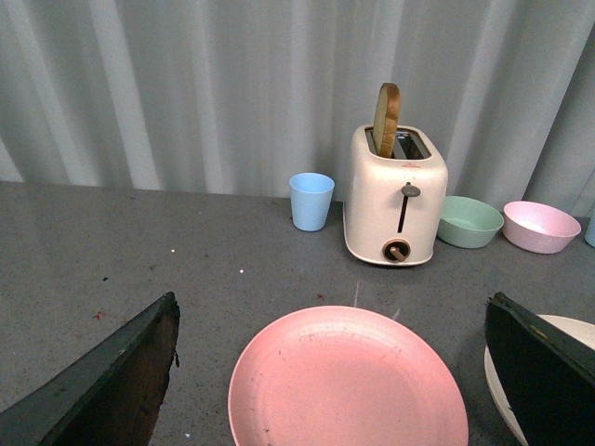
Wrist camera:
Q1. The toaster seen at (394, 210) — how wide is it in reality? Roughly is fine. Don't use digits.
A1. fourteen centimetres

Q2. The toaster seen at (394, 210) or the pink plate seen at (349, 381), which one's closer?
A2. the pink plate

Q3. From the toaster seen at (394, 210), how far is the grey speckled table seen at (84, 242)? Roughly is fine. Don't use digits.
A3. fifty centimetres

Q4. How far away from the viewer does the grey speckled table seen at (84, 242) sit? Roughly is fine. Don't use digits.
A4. sixty-one centimetres

